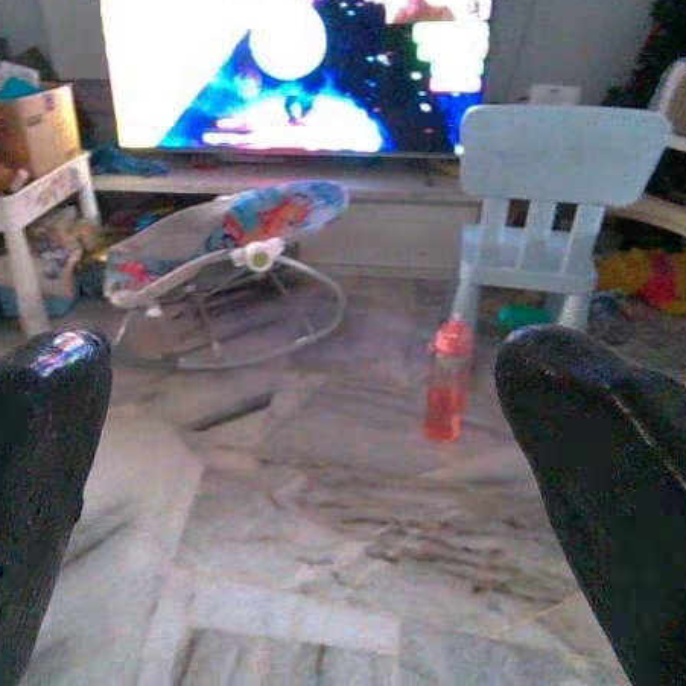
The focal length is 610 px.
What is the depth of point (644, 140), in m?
1.169
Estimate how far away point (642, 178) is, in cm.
120.2
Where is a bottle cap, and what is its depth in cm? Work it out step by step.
Pixel: (455, 336)
Opposite edges: (439, 328), (466, 355)
Apparent size = √((466 - 439)² + (355 - 328)²) = 38 px
Physical size ≈ 7.3 cm
Distance from the camera = focal length × physical size / apparent size = 610 × 7.3 / 38 = 117.2 cm
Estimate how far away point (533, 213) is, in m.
1.308
